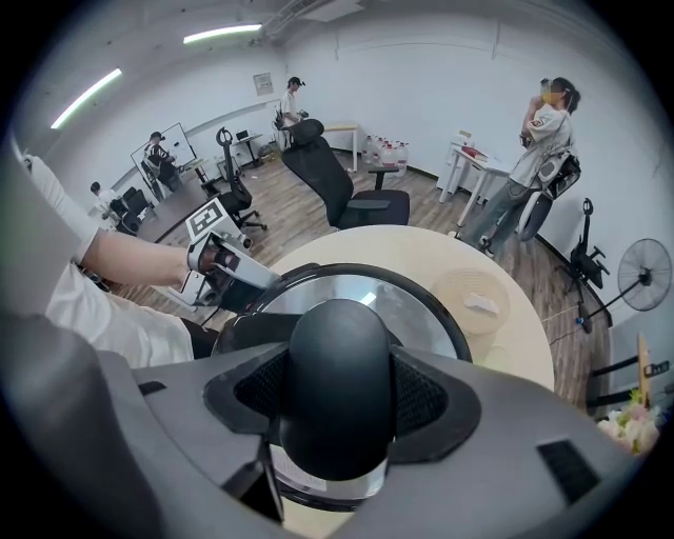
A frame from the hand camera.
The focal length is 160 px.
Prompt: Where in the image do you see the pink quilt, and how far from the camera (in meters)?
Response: No pink quilt in view, so I can't say.

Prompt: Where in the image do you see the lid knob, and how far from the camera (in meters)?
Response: (339, 359), 0.08 metres

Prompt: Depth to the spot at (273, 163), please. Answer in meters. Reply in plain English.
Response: The spot at (273, 163) is at a depth of 3.35 metres.

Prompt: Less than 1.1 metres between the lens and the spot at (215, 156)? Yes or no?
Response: no

